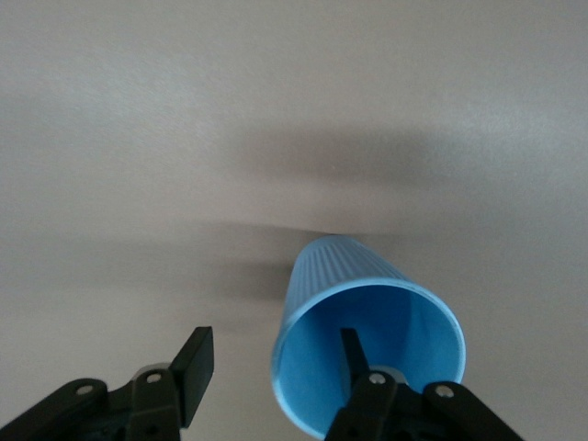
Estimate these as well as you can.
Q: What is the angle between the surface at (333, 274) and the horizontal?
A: 82°
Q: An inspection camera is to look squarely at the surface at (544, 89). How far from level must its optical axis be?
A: 90°
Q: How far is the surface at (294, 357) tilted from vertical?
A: 5°
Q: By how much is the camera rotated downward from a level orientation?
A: 77°
